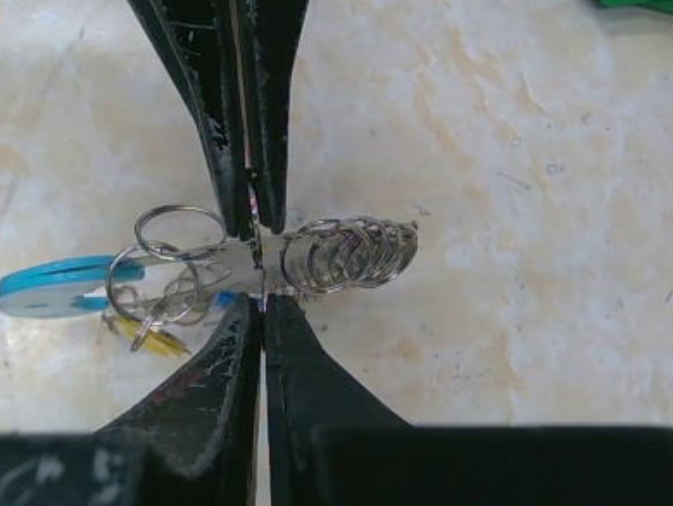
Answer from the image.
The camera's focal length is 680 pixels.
depth of the point at (623, 351)
Reply in plain English.
Answer:
About 363 millimeters from the camera.
What distance is there between the point at (623, 351) and the point at (190, 237)? Reply in plain English.
Answer:
roughly 229 millimeters
How much is the distance from the point at (314, 271) to the point at (537, 375)? Reply in plain English.
Answer:
Roughly 221 millimeters.
Looking at this photo, what's the depth of the point at (294, 261)? Reply in plain English.
Answer:
Looks like 160 millimeters.
Could you estimate how far the point at (537, 375) is from the camera? Reply in plain English.
Answer:
349 millimeters from the camera.
I'd like the distance from the camera to the point at (190, 237). Reply in plain English.
Answer:
Roughly 320 millimeters.
So how far is the point at (471, 265) from the point at (242, 178)? Reply in plain English.
Answer:
Around 227 millimeters.
